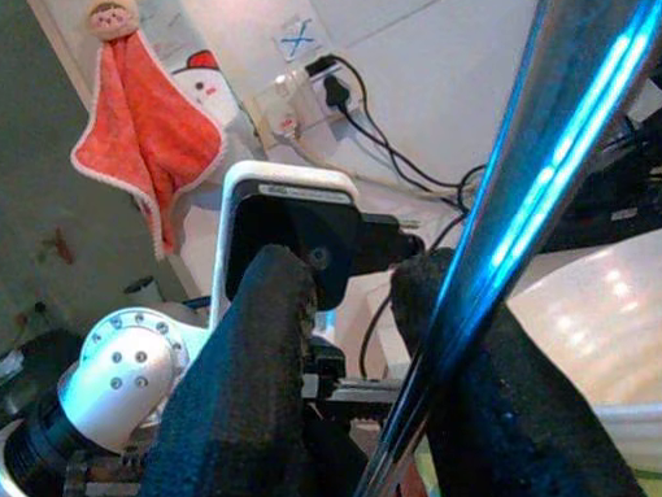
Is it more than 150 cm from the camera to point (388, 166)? No
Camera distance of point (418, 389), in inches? 2.7 in
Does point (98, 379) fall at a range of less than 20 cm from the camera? No
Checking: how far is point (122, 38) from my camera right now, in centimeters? 66.7 cm
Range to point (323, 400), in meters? 0.169 m
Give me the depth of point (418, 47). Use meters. 0.714 m
